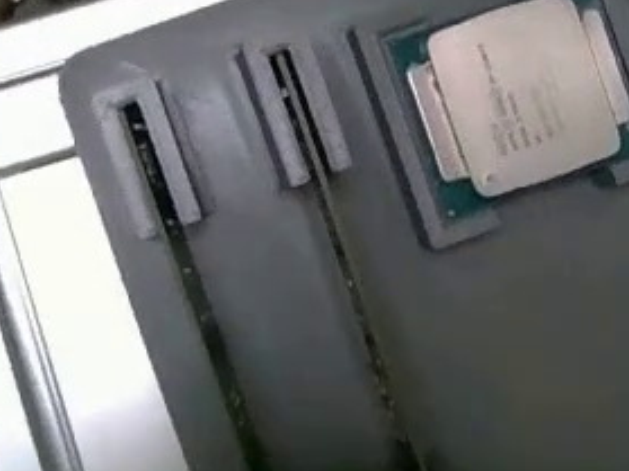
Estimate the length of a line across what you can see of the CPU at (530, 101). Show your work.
Actual size ≈ 4.3 cm
Edges: (499, 7), (557, 180)
Size in the image = √((557 - 499)² + (180 - 7)²) = 182 px
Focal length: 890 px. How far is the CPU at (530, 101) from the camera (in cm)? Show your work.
Distance = focal length × actual size / size in the image = 890 × 4.3 / 182 = 21.0 cm
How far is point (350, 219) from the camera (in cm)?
22.2
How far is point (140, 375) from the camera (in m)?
0.227
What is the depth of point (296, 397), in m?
0.220
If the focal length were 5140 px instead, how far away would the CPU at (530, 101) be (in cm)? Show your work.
Distance = focal length × actual size / size in the image = 5140 × 4.3 / 182 = 121.4 cm
